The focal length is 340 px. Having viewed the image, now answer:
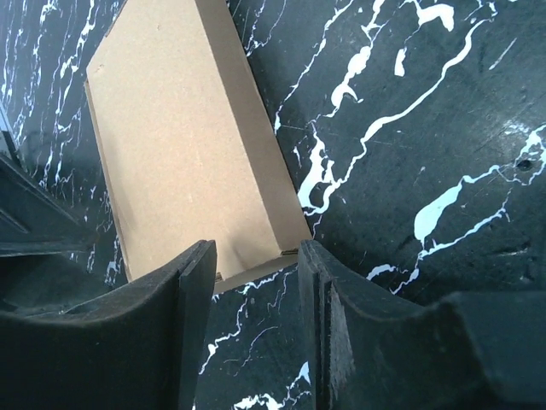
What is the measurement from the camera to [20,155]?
1.680ft

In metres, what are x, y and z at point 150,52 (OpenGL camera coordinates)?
(-0.075, 0.094, -0.202)

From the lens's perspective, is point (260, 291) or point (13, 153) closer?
point (260, 291)

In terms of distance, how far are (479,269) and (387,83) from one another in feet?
0.274

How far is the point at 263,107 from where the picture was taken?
18.6cm

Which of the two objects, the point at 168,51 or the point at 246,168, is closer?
the point at 246,168

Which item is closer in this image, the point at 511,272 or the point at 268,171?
the point at 511,272

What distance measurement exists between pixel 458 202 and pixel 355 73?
73 millimetres

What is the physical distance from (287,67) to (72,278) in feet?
0.784

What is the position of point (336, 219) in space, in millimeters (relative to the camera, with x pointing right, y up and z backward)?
(30, -5, -161)

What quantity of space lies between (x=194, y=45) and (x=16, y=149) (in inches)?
19.86

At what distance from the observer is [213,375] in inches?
8.85

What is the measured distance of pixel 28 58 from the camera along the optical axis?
0.471m

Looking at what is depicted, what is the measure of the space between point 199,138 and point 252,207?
5.1cm

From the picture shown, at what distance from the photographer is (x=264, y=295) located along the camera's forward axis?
0.193 metres

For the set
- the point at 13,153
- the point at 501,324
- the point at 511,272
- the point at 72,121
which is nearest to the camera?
the point at 501,324

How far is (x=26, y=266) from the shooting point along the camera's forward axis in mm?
270

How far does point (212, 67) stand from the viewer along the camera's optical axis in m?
0.170

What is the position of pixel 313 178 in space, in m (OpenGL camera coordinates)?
(0.020, 0.015, -0.169)

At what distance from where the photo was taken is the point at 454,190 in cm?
12.8

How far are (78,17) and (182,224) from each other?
0.313 metres

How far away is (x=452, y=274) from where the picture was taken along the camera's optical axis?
0.424 feet

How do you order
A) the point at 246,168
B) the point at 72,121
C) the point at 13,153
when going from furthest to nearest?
the point at 13,153 > the point at 72,121 > the point at 246,168
